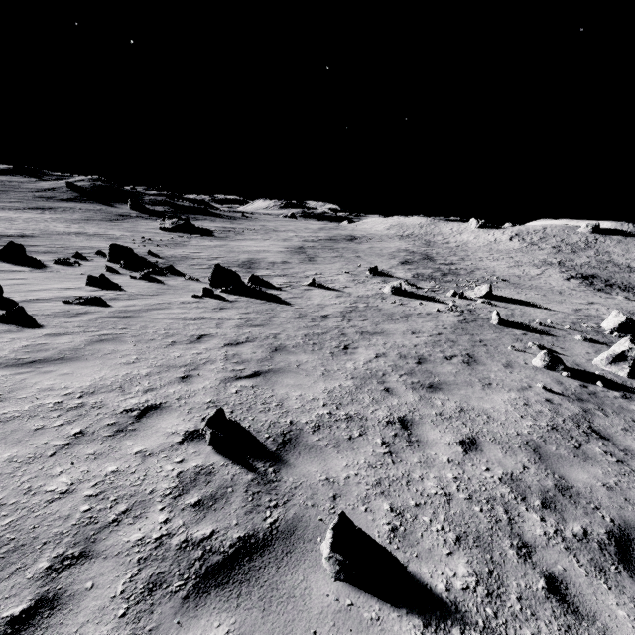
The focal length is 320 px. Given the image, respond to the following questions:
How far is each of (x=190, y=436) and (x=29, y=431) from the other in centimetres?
192

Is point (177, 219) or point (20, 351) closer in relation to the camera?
point (20, 351)

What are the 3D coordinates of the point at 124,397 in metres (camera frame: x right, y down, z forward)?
(-3.07, 1.27, 5.06)

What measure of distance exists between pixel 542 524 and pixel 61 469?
5360 mm

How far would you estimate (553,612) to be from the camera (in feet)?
8.64

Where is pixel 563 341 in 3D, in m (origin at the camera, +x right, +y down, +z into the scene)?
(10.65, 1.05, 13.77)

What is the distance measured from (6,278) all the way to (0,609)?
58.6ft

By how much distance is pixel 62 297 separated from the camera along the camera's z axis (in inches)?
468

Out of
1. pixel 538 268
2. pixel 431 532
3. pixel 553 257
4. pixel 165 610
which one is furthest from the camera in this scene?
pixel 553 257

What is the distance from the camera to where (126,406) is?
480 cm

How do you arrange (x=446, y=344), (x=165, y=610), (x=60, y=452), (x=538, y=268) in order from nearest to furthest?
(x=165, y=610)
(x=60, y=452)
(x=446, y=344)
(x=538, y=268)

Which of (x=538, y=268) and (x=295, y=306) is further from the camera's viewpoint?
(x=538, y=268)

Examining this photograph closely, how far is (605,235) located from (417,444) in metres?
81.7

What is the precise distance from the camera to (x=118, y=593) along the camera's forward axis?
90.2 inches

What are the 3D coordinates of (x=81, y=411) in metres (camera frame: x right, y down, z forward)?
(-3.36, 1.34, 4.53)

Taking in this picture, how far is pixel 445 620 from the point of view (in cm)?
244

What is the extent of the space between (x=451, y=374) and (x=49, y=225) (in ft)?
164

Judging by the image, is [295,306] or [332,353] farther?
[295,306]

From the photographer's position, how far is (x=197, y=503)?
10.5 ft

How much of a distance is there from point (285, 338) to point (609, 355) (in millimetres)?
11039

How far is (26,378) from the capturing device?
5.33 meters

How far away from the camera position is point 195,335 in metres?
8.77

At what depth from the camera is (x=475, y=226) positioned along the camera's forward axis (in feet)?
252
